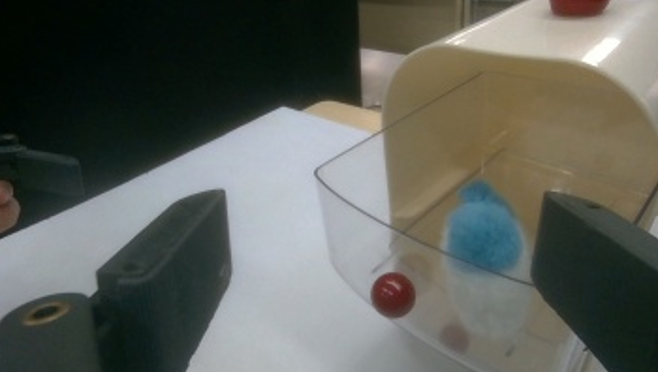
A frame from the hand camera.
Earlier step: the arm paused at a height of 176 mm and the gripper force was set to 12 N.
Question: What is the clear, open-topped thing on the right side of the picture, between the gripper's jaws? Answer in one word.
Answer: Drawer

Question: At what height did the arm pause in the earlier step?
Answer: 176 mm

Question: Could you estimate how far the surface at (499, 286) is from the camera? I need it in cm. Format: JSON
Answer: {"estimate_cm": 12.8}

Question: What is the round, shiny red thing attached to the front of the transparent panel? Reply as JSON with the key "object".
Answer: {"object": "knob"}

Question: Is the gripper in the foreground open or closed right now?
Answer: The gripper is open.

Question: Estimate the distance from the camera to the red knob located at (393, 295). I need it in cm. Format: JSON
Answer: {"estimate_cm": 15.3}

